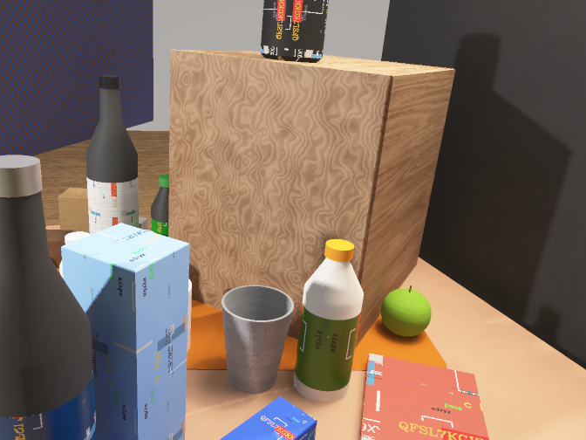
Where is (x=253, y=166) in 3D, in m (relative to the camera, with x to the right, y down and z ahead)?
(-0.050, -0.068, 0.634)

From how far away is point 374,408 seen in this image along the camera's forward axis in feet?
1.79

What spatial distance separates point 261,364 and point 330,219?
0.607 ft

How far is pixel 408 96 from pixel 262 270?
11.27 inches

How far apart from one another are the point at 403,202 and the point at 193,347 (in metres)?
0.35

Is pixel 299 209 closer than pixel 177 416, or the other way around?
pixel 177 416

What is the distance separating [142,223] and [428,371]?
571mm

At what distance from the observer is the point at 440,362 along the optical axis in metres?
0.66

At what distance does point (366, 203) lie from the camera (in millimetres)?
578

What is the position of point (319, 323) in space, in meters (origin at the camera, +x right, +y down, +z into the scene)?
(0.028, 0.109, 0.534)

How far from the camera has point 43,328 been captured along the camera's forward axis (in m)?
0.30

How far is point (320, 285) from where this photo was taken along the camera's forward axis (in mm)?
531

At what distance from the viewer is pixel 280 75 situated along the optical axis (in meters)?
0.58

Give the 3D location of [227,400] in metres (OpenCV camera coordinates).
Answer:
(-0.072, 0.198, 0.554)

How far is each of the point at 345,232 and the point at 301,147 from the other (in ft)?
0.37

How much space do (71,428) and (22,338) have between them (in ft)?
0.25

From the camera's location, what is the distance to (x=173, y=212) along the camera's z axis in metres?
0.72

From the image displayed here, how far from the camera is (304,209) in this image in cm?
61.7

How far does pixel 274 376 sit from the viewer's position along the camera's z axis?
574 mm
